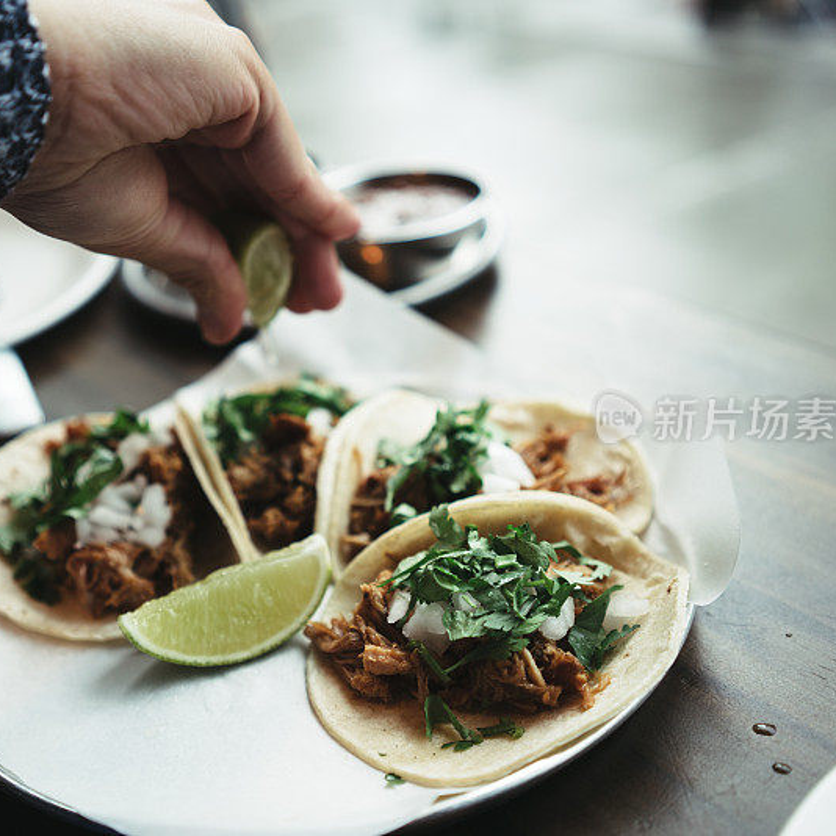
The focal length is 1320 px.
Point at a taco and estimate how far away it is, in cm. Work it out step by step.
Position in the image: (492, 636)
Edge pixels: (310, 699), (686, 573)
Apparent size = √((686 - 310)² + (699 - 573)²) = 397 px
True size ≈ 11.1 cm
Distance from the camera = focal length × true size / apparent size = 1320 × 11.1 / 397 = 36.9 cm
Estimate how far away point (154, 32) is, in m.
0.374
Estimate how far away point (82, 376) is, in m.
0.552
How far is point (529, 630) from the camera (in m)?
0.358
